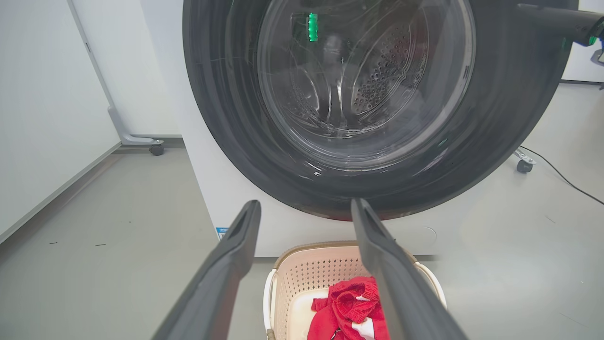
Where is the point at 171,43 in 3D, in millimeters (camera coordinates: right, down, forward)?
(-183, -174, 315)

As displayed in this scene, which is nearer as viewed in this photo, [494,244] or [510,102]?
[510,102]

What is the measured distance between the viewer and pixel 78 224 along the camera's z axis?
673 mm

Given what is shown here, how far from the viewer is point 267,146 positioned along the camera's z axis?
0.382 meters

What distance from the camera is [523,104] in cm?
30.0

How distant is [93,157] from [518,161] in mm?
1667

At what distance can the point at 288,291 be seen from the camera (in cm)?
45.6

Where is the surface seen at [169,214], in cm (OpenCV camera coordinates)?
(-41.6, 14.3, 71.6)

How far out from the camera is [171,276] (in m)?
0.543

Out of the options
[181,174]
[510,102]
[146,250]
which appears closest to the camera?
[510,102]

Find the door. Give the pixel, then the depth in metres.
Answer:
(222, 95), 0.334 metres

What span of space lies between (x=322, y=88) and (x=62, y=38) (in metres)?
0.862

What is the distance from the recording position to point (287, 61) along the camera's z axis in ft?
1.157

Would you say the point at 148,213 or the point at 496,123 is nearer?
the point at 496,123

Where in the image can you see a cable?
[561,175]

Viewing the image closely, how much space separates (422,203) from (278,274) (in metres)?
0.280

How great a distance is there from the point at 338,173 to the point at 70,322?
24.67 inches

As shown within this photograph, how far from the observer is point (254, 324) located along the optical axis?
45.8 cm

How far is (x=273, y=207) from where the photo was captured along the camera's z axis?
47.1cm
